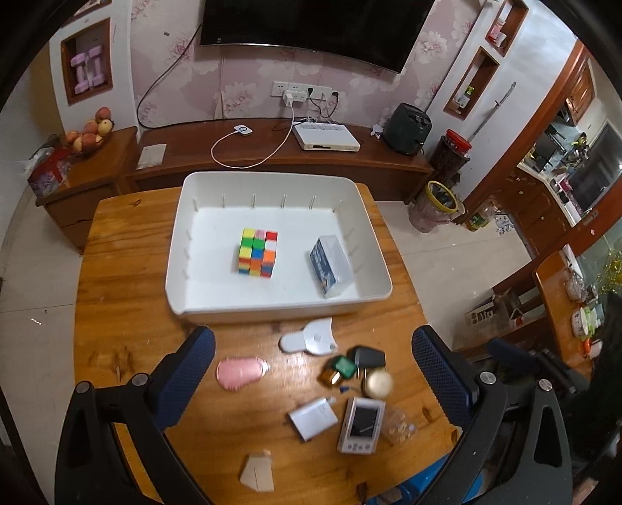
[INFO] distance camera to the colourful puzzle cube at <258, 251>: 13.5 inches.
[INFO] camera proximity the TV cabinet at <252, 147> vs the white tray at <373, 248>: The white tray.
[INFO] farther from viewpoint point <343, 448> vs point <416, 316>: Point <416, 316>.
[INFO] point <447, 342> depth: 45.4 inches.
